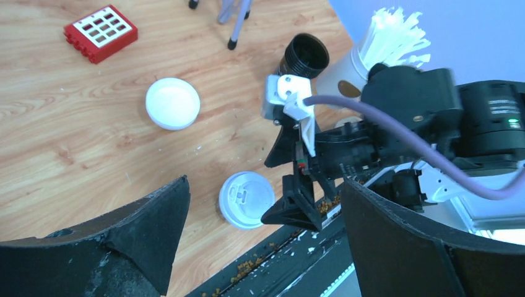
(1) Sideways move to line up with the white lid located at (172, 96), please. Measure in centimetres. Number only. Use signs: + is right.
Solution: -17.4
(2) Estimate how far from the lens the white lid located at (172, 96) is. Measure in centimetres. Number only.
Solution: 49.0
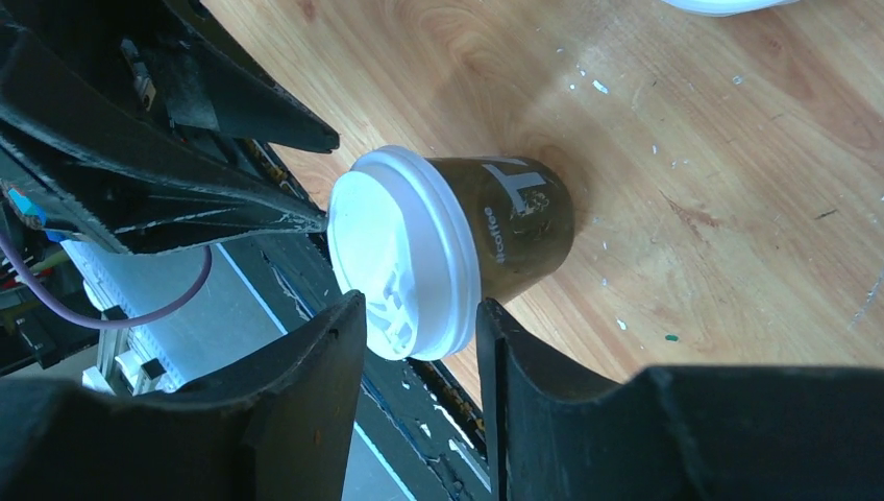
(3) Sideways move to line up with the cup located at (452, 227), please. Measure in centimetres. Number only. Use signs: + is right.
Solution: 1.1
(4) Estimate how far from the lens the cup located at (452, 227) is. Measure in centimetres. Number only.
Solution: 15.5
